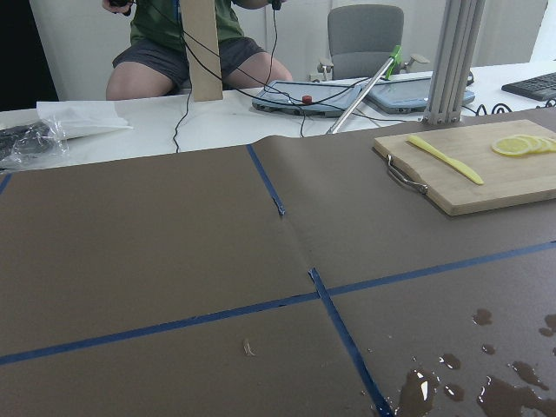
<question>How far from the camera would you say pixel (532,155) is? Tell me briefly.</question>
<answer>Measured from the camera, pixel (532,155) is 64.9 centimeters away.</answer>
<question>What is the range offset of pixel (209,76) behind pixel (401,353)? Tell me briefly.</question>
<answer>Pixel (209,76) is more remote from the camera than pixel (401,353) by 87.7 centimeters.</answer>
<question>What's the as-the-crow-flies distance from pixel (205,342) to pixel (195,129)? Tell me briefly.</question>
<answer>The Euclidean distance from pixel (205,342) to pixel (195,129) measures 80.6 centimeters.</answer>
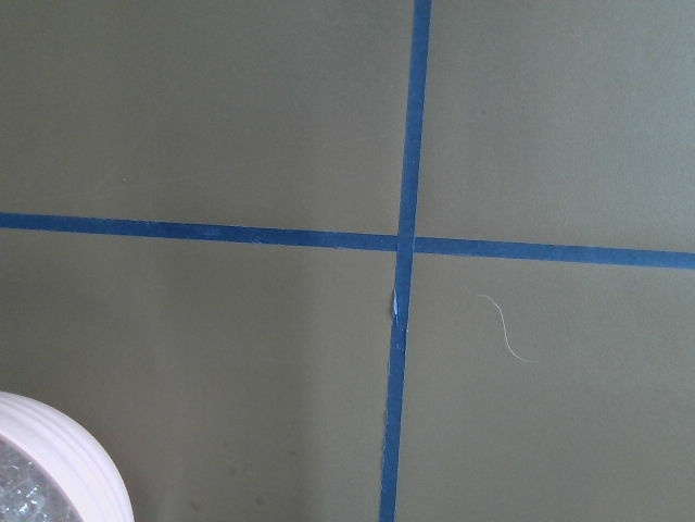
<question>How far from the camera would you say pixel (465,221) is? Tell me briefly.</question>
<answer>Measured from the camera, pixel (465,221) is 30.9 centimeters away.</answer>
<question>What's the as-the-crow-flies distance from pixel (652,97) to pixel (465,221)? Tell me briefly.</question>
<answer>The Euclidean distance from pixel (652,97) to pixel (465,221) measures 13.3 centimeters.</answer>
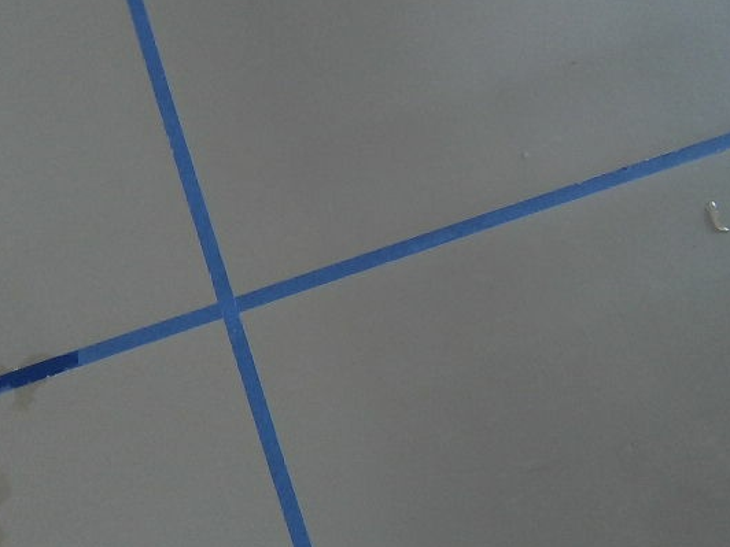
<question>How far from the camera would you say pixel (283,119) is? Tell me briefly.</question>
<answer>Measured from the camera, pixel (283,119) is 40.6 centimeters away.</answer>
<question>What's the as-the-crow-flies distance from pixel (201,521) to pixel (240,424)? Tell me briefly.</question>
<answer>The Euclidean distance from pixel (201,521) to pixel (240,424) measures 6.0 centimeters.</answer>
